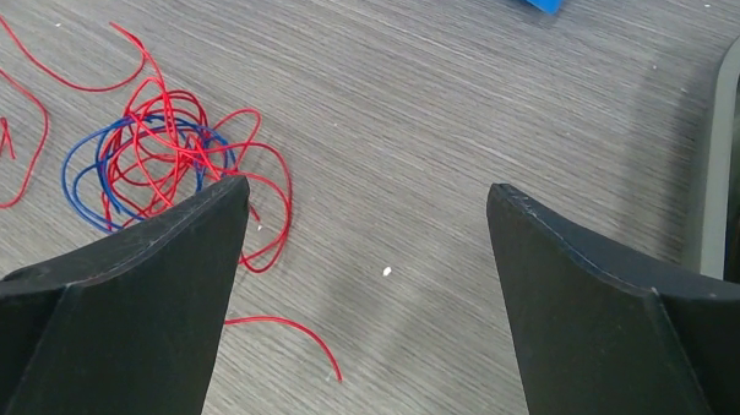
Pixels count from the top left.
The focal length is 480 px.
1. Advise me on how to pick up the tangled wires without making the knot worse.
Grip the whole bundle gently from above and lift it slowly, rather than pulling on a single loose strand.
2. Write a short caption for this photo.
A gripper's two dark fingers reach over a wood-grain surface strewn with thin, tangled strands.
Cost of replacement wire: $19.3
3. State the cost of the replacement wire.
$19.3
4. Should the end effector go left or right so it's aligned with the point located at (716, 163)?
right
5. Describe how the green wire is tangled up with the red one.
There's no green wire in view; the one tangled with the red is blue.
